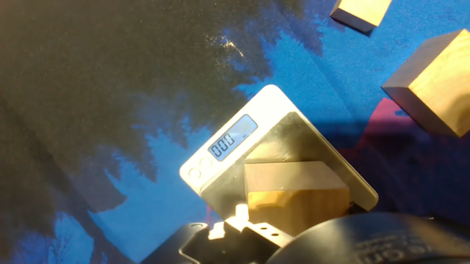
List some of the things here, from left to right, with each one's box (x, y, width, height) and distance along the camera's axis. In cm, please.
- silver digital scale: [180, 85, 198, 134]; 25.8 cm
- wooden block: [383, 29, 87, 108]; 21.0 cm

